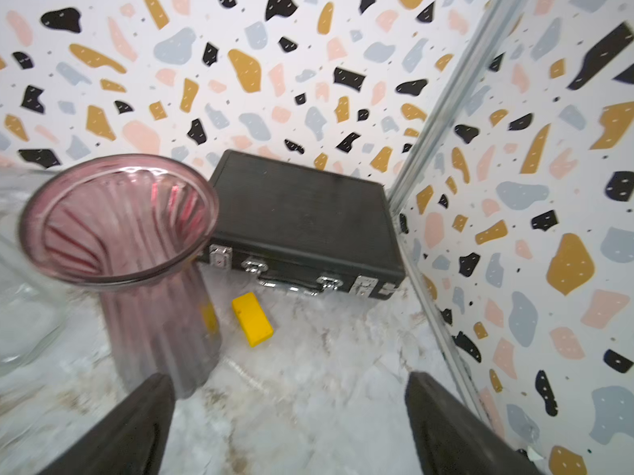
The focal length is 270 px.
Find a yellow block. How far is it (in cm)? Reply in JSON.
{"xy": [258, 330], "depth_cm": 32.6}
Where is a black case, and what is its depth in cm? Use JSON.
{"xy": [303, 223], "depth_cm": 38.2}
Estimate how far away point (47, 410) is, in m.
0.251
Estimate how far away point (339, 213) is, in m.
0.412
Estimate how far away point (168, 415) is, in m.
0.093
